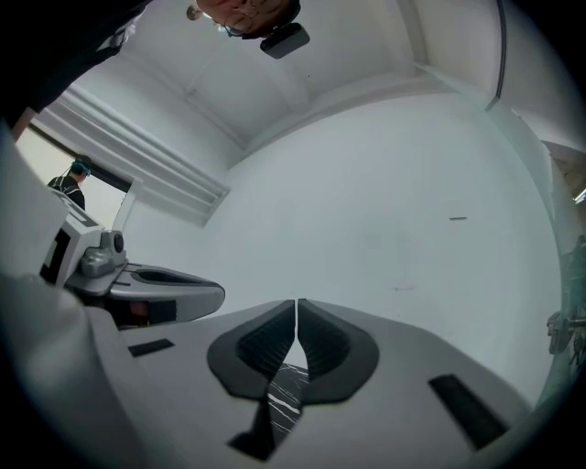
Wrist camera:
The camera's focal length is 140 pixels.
### Which one is less deep in the scene, pixel x=256, y=115 or pixel x=270, y=148?
Pixel x=270, y=148.

### What's the depth of pixel x=246, y=207 in this frame? Use centimetres.
Approximately 114 cm.

### pixel x=199, y=170 further than 200 cm from cam
Write 1 for yes and 0 for no.
0

### How far off is pixel x=321, y=111 from pixel x=202, y=242? Use centimetres.
Approximately 210 cm.

